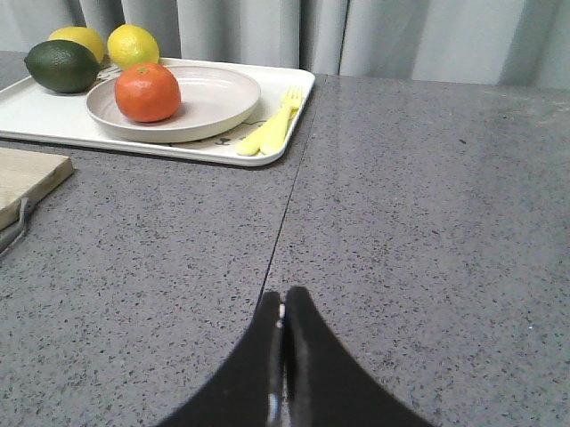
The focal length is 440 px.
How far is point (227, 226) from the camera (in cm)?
36.0
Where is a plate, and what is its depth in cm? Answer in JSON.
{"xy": [220, 97], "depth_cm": 56.9}
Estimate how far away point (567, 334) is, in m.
0.277
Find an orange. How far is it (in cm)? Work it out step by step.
Location: (147, 89)
Opposite edges: (115, 92), (180, 92)
Size in the image = 180 - 115 = 65 px
Physical size ≈ 6.9 cm
Depth = focal length × physical size / size in the image = 440 × 6.9 / 65 = 46.7 cm
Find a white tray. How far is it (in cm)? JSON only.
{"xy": [34, 113], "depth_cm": 53.1}
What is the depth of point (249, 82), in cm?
56.2
